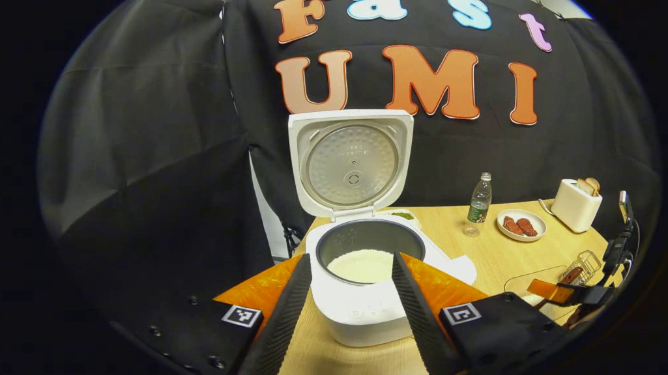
Checking: how far is the point at <305, 118> from my camera right now (m)? Leave out the unit. 0.334
Tell me by how much the point at <367, 100> is farther from the camera than the point at <348, 324>. Give it in m. Leave out the unit. 0.519
what is distance of the point at <290, 75> to the camera
Give it in m. Leave out the unit. 0.750
Checking: how far is the point at <242, 38> from my camera right now (m)? Leave out the unit. 0.698
Along the viewing direction, how far away is the point at <209, 62> (m)? Leave out the unit. 0.625
